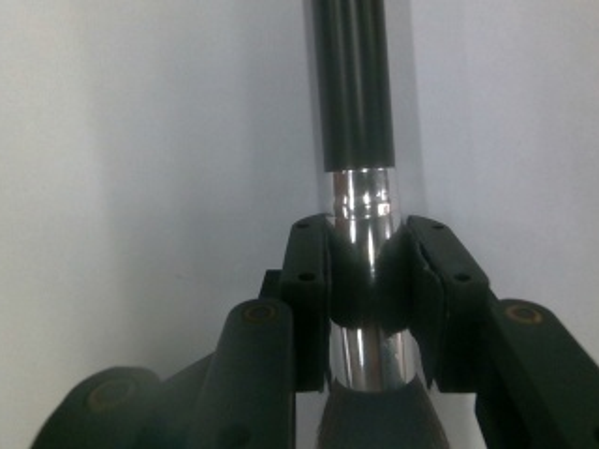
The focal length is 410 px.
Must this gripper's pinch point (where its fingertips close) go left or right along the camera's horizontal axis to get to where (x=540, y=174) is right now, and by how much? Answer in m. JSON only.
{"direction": "right", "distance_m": 0.045}

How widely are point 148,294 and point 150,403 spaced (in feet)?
0.210

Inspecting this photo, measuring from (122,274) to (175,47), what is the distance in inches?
2.46

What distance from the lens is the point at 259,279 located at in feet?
0.373

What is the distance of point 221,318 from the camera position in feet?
0.381

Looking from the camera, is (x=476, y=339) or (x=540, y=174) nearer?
(x=476, y=339)

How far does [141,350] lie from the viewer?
0.392ft

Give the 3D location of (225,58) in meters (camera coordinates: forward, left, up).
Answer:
(0.106, 0.019, 0.043)

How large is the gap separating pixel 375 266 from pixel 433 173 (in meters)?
0.037

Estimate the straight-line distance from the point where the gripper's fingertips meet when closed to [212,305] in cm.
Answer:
4.5

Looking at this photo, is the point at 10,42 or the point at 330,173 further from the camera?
the point at 10,42

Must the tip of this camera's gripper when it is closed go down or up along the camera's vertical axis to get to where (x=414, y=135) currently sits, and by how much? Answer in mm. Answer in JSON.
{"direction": "up", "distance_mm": 29}

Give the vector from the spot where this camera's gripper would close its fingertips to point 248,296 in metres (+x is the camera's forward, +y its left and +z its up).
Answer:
(0.003, 0.032, -0.014)

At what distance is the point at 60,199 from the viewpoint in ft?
0.379

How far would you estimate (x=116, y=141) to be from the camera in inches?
4.40

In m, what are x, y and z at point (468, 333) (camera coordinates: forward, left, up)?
(0.068, -0.030, -0.019)

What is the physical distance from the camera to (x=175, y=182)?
0.112 m

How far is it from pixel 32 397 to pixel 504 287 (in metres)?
0.139

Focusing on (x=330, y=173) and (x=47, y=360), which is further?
(x=47, y=360)

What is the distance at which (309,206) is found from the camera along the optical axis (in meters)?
0.109

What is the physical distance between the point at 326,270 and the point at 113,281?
0.069m

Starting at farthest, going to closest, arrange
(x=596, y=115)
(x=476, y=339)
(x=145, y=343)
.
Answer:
(x=145, y=343) → (x=596, y=115) → (x=476, y=339)

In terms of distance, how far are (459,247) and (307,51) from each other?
2.45 inches

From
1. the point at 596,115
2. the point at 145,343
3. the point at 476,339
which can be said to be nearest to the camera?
the point at 476,339

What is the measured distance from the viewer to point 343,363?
8.6cm

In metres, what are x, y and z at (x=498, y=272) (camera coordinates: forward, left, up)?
(0.106, -0.054, -0.013)

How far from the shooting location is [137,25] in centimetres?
10.7
